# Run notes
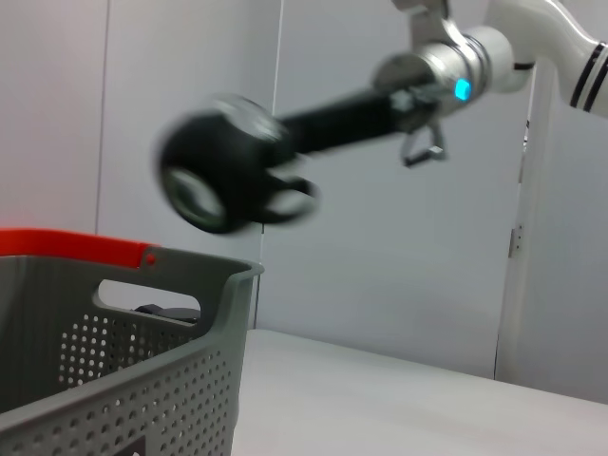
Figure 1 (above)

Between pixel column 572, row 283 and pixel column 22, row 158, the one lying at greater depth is pixel column 572, row 283.
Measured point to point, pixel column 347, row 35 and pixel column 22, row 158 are 542 millimeters apart.
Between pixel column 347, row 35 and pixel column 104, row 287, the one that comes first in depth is pixel column 104, row 287.
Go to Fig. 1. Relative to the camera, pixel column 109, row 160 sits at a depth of 621 millimeters.
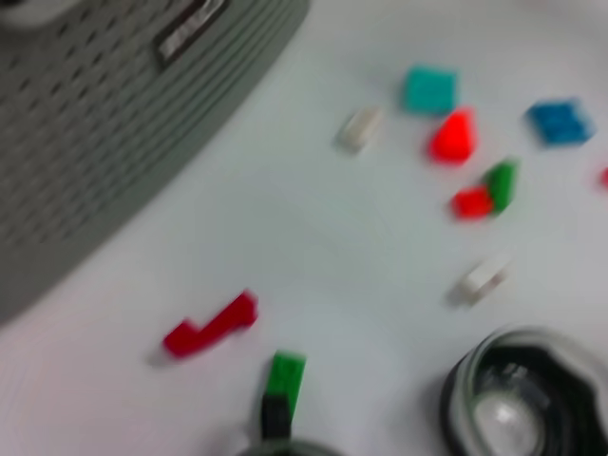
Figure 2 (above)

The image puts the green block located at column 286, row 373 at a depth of 283 millimeters.
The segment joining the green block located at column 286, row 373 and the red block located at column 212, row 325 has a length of 43 millimeters.
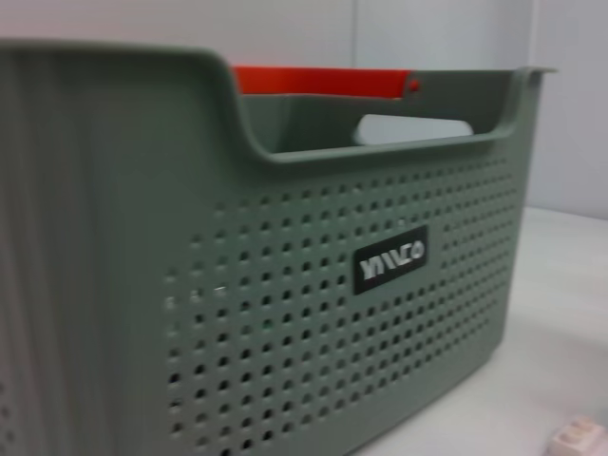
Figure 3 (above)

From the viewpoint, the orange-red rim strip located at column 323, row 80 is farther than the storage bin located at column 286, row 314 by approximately 276 millimeters.
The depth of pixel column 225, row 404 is 228 millimeters.
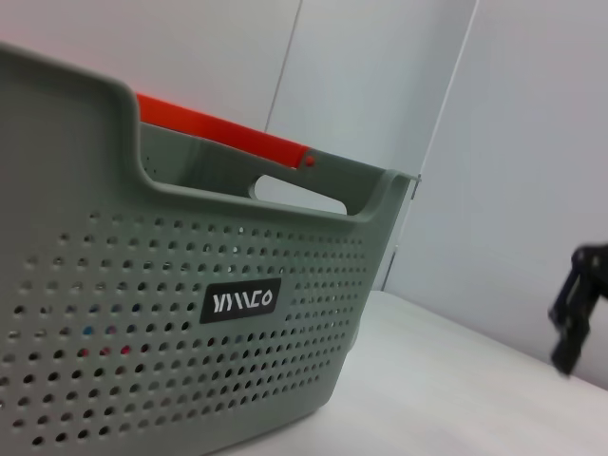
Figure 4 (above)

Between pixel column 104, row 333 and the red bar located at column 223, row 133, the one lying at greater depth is the red bar located at column 223, row 133.
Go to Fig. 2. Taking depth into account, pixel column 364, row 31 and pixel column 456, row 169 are 134 millimeters apart.
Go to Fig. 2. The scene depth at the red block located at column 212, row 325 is 283 millimeters.
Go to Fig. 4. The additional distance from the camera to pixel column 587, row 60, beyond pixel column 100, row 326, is 558 millimeters.
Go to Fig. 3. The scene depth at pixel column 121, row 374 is 194 millimeters.
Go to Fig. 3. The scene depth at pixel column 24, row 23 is 378 millimeters.
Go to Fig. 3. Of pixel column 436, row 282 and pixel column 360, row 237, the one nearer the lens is pixel column 360, row 237.
